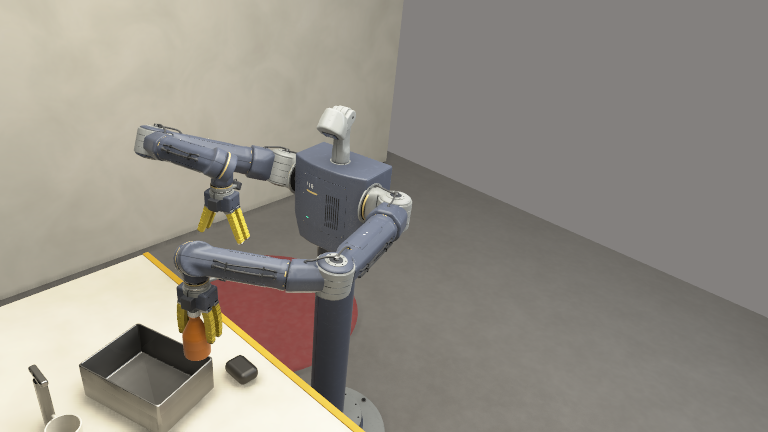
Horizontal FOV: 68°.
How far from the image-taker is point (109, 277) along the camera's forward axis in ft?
7.080

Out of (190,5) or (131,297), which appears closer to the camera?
(131,297)

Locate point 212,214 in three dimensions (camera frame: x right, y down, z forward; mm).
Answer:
(-521, -5, 1726)

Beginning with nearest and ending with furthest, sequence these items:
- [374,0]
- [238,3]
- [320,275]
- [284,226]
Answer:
[320,275] < [238,3] < [284,226] < [374,0]

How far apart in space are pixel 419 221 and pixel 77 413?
10.090ft

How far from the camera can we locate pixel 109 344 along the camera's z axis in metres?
1.693

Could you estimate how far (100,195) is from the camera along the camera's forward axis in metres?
3.361

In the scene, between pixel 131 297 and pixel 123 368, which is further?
pixel 131 297

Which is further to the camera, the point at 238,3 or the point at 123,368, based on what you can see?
the point at 238,3

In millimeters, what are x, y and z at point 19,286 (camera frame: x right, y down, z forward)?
(-2061, 399, 3212)

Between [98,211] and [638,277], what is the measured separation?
3.591 meters

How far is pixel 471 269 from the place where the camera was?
3900 mm

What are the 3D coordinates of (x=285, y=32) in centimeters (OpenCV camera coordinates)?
(-67.7, -126.1, 390.3)

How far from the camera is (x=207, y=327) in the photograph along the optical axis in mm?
1465

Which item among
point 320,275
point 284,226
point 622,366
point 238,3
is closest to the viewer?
point 320,275

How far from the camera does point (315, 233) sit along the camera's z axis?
1.981 meters

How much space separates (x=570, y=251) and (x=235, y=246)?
2433 mm

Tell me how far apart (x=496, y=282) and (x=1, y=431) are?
288.1cm

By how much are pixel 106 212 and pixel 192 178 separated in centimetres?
58.8

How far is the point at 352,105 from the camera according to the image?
185.34 inches

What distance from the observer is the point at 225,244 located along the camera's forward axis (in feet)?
12.702

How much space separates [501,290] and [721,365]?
131.4cm

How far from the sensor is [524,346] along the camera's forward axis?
3258 mm
